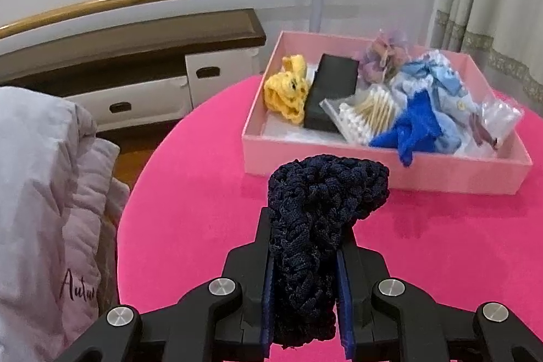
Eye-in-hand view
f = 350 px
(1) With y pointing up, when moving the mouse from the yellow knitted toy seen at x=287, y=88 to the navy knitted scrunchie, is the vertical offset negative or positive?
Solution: Negative
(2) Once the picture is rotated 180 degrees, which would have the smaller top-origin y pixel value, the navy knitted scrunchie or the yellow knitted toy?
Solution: The navy knitted scrunchie
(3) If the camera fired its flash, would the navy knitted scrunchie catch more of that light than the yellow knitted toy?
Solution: Yes
